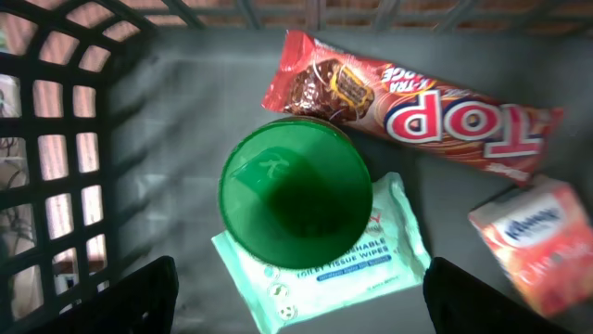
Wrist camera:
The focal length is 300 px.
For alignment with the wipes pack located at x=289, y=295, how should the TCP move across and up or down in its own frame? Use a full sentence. Aligning the claw with the wipes pack located at x=289, y=295 in the tool frame takes 5 millimetres left and 95 millimetres down.
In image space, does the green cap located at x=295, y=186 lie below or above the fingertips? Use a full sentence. In the picture, the green cap located at x=295, y=186 is above the fingertips.
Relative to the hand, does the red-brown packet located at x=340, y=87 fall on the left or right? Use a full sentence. To reach the red-brown packet located at x=340, y=87, the hand has to go right.
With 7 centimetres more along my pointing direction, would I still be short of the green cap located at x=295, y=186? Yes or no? no
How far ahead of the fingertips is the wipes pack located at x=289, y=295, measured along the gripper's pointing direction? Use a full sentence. In the gripper's forward direction, the gap from the tips to the wipes pack located at x=289, y=295 measures 74 millimetres.
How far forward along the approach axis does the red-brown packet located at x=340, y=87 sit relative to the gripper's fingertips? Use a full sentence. For the fingertips to be even with the red-brown packet located at x=340, y=87, the arm must advance 117 millimetres.
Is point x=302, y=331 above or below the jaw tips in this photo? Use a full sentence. Point x=302, y=331 appears below the jaw tips in the photo.
